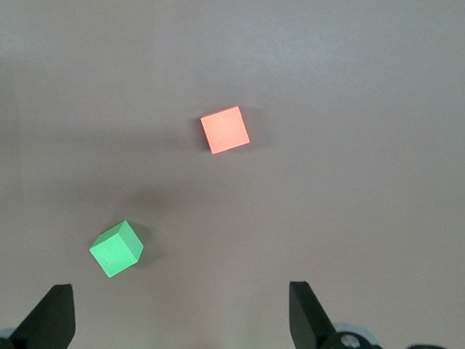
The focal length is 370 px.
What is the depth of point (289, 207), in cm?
65.4
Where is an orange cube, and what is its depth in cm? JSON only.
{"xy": [224, 129], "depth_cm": 57.1}
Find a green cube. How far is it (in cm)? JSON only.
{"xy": [117, 248], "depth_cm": 61.3}
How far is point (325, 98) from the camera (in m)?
0.61
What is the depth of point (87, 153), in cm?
64.3
